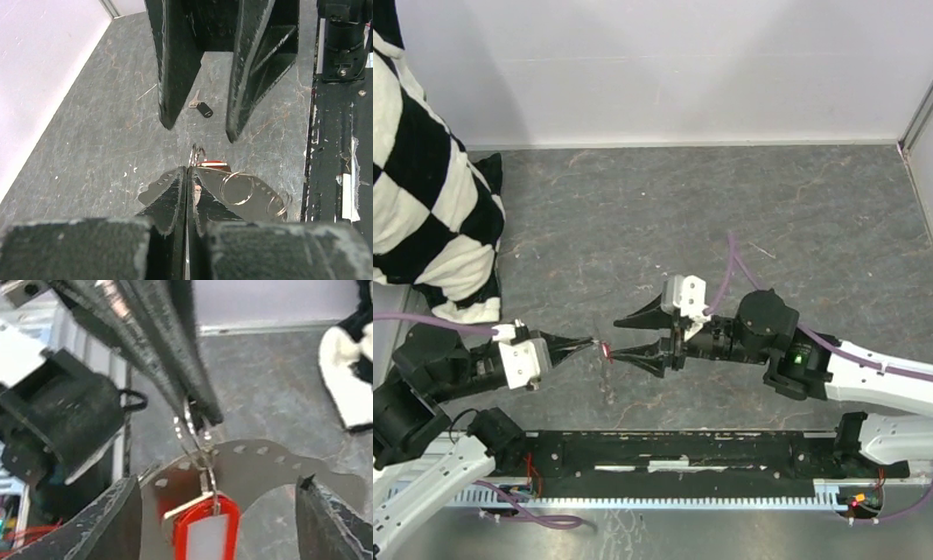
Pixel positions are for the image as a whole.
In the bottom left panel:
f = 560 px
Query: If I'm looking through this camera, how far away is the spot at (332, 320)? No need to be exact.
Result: Somewhere near 28 inches.
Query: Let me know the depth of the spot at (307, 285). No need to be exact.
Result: Its depth is about 27 inches.
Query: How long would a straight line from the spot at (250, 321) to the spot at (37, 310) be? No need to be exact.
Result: About 10 inches apart.
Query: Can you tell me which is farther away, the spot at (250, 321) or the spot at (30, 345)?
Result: I think the spot at (250, 321).
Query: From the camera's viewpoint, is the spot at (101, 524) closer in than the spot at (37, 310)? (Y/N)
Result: Y
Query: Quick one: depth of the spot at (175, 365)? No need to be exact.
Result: It's about 6 inches away.
